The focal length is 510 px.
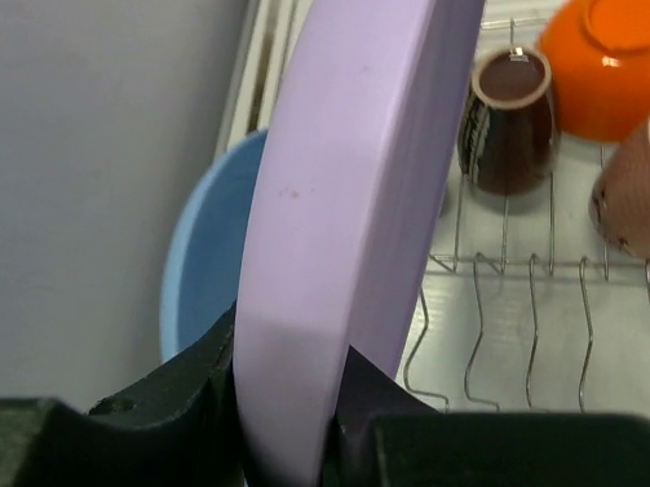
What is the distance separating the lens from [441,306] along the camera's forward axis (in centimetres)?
37.2

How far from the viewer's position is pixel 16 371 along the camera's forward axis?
315 mm

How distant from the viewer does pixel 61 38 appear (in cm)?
33.5

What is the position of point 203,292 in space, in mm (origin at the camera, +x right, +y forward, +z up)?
(-56, 231, -23)

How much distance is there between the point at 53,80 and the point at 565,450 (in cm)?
37.8

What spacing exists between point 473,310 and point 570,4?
0.701 feet

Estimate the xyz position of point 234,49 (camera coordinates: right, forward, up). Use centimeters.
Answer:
(-9.7, 54.1, 20.8)

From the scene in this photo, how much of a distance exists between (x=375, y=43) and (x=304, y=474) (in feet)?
0.226

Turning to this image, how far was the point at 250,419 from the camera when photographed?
3.33 inches

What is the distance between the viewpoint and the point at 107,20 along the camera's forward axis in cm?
37.3

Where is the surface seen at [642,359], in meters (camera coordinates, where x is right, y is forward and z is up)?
(0.201, 0.325, -0.074)

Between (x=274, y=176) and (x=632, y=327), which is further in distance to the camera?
(x=632, y=327)

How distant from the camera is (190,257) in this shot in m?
0.211

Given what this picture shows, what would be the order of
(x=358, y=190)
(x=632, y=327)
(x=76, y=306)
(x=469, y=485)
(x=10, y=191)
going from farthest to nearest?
(x=76, y=306)
(x=632, y=327)
(x=10, y=191)
(x=358, y=190)
(x=469, y=485)

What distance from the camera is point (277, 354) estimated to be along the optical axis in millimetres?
79

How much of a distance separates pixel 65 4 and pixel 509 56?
0.952ft

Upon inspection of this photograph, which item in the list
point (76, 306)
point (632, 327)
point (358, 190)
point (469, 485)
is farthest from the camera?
point (76, 306)

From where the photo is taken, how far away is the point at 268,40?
500 mm

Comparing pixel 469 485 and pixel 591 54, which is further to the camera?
pixel 591 54

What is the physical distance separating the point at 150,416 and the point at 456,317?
1.055ft

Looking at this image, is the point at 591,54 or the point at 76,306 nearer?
the point at 591,54

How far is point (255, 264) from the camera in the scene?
7.9 cm
